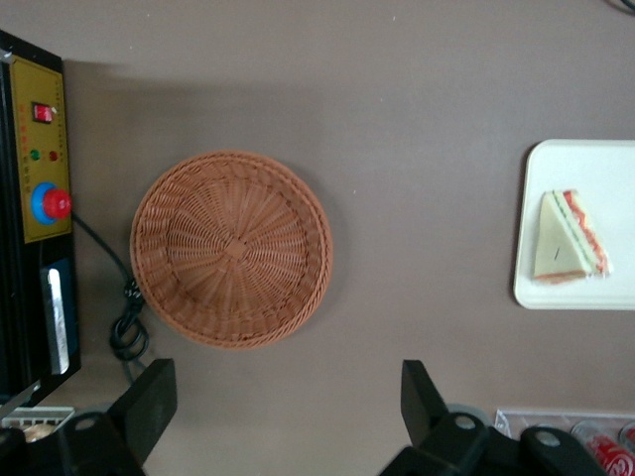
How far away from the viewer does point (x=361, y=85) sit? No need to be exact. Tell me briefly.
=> Looks like 57 cm.
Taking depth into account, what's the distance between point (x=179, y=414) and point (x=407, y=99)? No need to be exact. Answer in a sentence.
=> I get 64 cm.
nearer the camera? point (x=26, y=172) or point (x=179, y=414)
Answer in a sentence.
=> Point (x=26, y=172) is nearer the lens.
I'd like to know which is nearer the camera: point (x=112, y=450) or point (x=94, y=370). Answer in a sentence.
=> Point (x=112, y=450) is the nearer one.
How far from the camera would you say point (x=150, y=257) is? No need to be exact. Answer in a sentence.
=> The depth is 57 cm.
